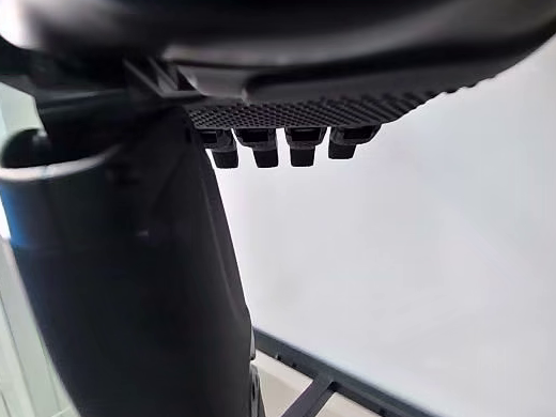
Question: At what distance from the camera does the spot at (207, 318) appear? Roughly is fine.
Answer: 0.06 m

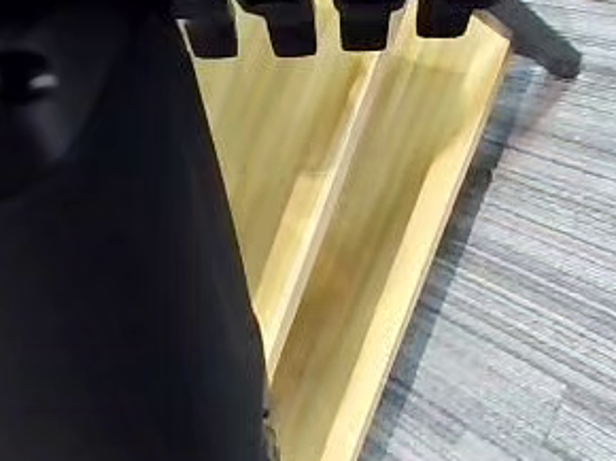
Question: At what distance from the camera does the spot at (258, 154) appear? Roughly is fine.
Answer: 0.44 m

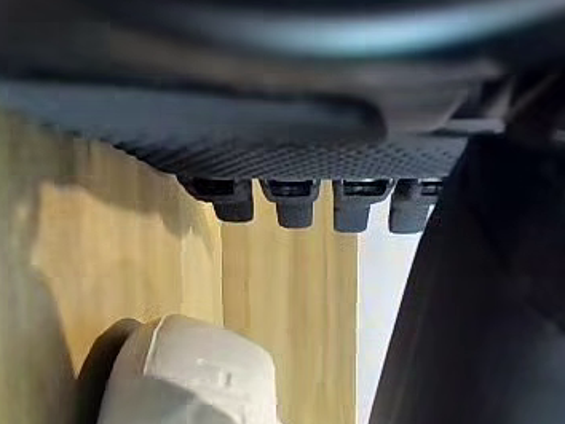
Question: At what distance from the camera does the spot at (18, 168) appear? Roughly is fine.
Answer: 0.08 m

